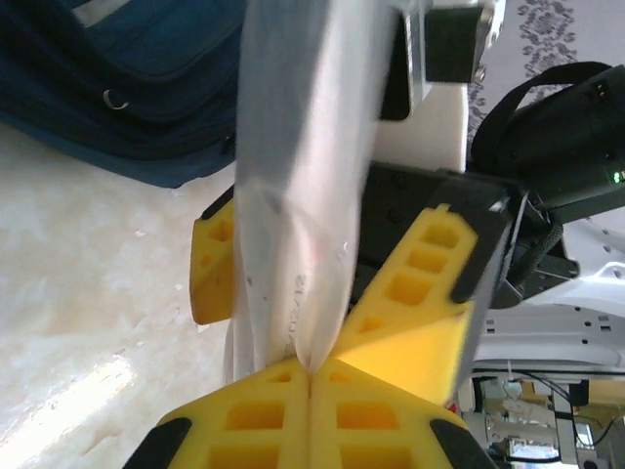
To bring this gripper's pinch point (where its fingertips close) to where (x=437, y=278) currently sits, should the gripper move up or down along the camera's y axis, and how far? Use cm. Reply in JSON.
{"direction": "up", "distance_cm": 2.3}

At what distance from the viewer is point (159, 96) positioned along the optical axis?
239 millimetres

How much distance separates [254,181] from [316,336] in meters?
0.04

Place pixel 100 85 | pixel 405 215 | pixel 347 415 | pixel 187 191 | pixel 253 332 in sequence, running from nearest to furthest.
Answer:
pixel 347 415, pixel 253 332, pixel 405 215, pixel 100 85, pixel 187 191

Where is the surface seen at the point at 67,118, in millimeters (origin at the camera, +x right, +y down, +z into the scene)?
(-127, -63, 202)

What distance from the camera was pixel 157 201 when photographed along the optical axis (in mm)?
308

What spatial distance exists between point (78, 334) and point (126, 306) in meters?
0.04

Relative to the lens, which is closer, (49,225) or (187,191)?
(49,225)

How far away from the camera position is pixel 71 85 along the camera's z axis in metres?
0.20

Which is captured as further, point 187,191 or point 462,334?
point 187,191

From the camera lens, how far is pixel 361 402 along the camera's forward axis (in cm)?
7.1

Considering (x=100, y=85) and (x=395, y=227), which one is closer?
(x=395, y=227)

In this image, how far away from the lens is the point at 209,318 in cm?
12.6

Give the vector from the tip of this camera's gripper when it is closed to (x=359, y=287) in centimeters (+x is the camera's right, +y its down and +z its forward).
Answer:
(2.2, -1.3, 6.9)

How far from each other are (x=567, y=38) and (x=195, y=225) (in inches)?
27.14

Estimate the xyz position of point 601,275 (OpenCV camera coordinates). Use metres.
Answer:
(0.203, 0.026, 0.262)

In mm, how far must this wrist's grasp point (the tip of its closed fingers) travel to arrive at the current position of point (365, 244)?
79

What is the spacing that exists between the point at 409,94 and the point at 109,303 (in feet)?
0.77

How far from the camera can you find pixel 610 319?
0.38m

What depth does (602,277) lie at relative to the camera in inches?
10.29

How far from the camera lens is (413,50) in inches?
4.77

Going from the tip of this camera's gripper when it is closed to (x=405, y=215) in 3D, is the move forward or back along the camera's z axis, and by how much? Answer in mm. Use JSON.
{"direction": "forward", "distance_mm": 56}

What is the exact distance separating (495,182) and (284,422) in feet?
0.39

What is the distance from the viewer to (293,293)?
0.08 meters

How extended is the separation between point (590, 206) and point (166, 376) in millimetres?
302

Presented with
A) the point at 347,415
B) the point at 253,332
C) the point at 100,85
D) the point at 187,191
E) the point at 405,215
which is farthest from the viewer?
the point at 187,191

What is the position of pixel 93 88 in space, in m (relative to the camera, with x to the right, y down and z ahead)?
(-0.116, -0.081, 0.207)
